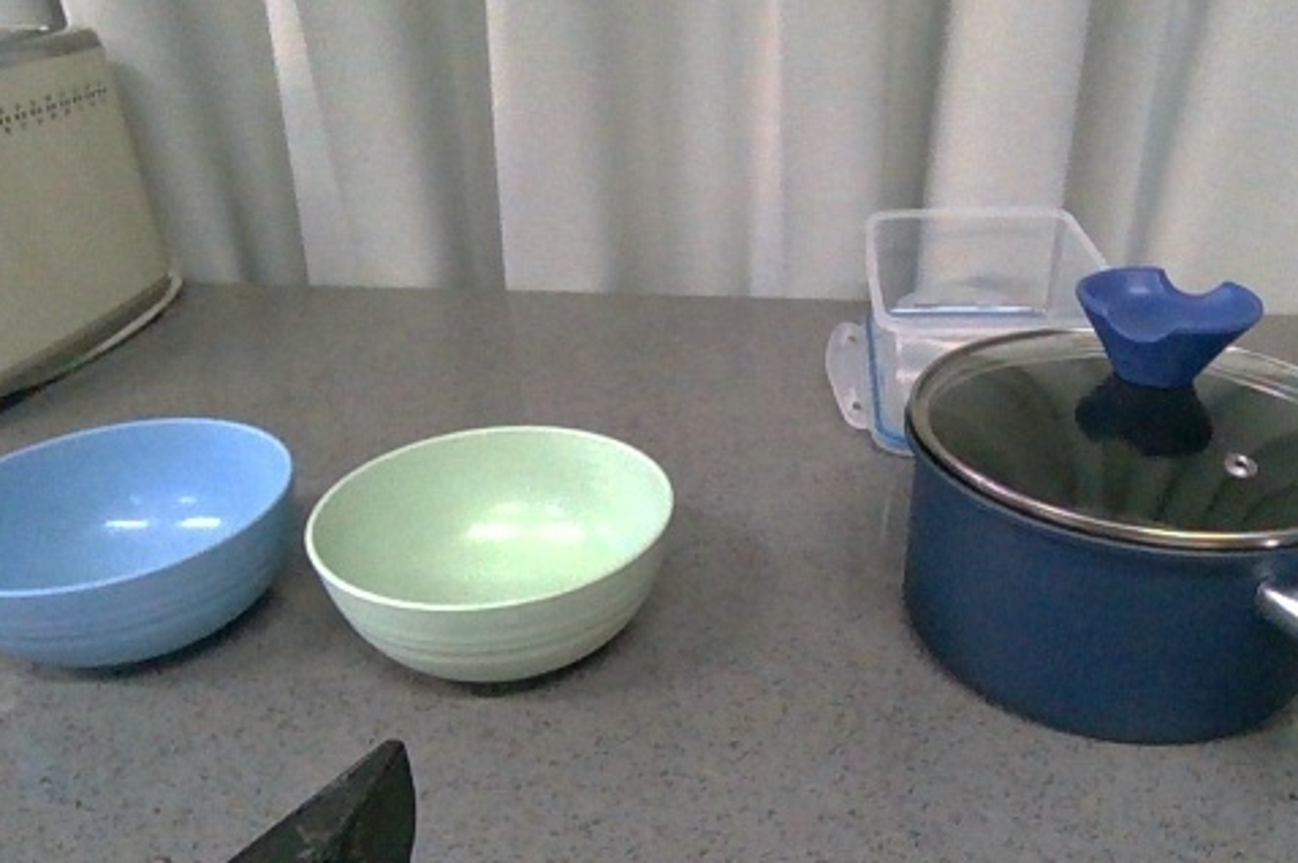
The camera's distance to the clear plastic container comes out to 751 mm.
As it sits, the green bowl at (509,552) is 57 mm tall.
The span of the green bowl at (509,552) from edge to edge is 125 mm.
